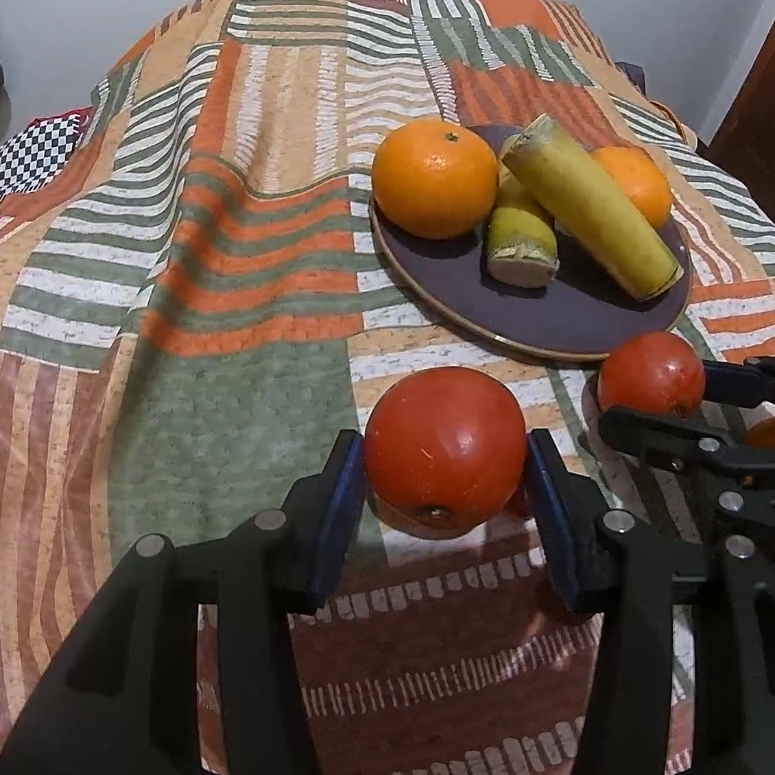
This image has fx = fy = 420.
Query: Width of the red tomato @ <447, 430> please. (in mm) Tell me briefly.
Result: About 44 millimeters.
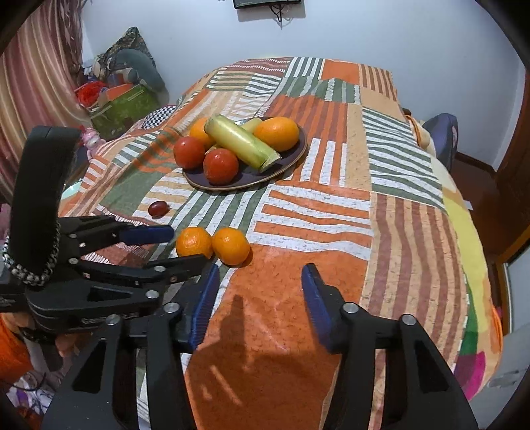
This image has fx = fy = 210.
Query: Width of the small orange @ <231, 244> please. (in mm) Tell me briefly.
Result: About 35 millimeters.
